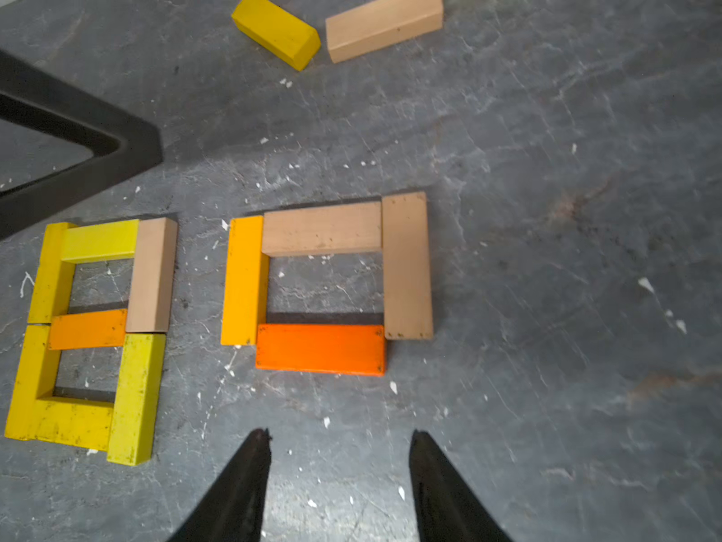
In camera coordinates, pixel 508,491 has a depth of 176 mm.
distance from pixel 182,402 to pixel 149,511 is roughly 76 mm
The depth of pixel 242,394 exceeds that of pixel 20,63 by 129 mm.
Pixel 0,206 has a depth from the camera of 89 mm.
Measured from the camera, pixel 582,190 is 198 mm away.
